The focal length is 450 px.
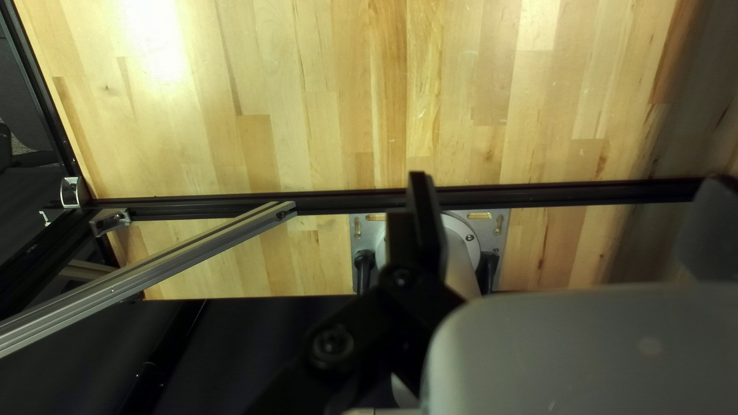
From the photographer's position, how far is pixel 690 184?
1.626 feet

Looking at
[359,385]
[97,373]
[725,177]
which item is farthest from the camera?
[97,373]

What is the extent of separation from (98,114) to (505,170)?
43.8 cm

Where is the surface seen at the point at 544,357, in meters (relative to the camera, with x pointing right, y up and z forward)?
(0.026, -0.022, 0.067)

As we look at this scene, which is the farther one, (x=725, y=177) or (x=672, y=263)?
(x=672, y=263)

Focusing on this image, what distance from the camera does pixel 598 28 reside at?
0.42 metres

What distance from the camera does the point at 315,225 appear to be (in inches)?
21.16

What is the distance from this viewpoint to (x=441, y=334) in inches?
2.95

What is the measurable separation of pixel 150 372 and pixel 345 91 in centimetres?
59.1

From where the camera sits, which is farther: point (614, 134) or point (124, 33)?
point (614, 134)

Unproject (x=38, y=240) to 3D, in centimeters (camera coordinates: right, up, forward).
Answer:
(-33.2, -3.3, 45.6)

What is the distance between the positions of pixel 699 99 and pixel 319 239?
1.427 ft

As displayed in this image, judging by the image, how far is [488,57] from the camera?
436 millimetres

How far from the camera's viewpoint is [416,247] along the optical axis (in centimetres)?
11.8

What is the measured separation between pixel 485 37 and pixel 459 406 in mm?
421

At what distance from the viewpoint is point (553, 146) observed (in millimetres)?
484

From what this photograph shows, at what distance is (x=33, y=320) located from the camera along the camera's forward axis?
0.34 meters

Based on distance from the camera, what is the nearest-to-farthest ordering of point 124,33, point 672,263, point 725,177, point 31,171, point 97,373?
point 124,33 < point 725,177 < point 672,263 < point 97,373 < point 31,171

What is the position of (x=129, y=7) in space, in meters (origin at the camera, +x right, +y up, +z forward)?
(-0.222, 0.185, 0.415)

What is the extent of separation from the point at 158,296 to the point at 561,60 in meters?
0.56

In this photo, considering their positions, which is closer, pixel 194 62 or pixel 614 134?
pixel 194 62

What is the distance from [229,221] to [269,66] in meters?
0.16

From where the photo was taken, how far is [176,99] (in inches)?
18.14
